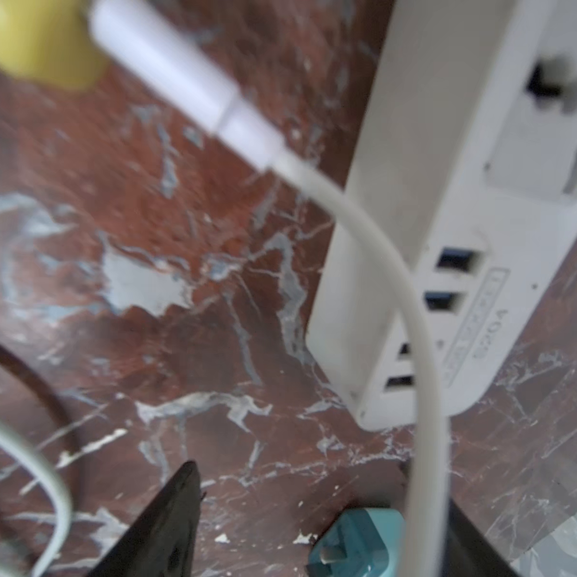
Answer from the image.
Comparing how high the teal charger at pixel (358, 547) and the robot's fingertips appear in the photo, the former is lower.
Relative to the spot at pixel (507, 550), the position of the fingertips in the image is higher.
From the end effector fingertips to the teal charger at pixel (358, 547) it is 9.5 cm.
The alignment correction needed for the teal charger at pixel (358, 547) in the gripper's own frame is 2.8 cm right and 8.6 cm down.
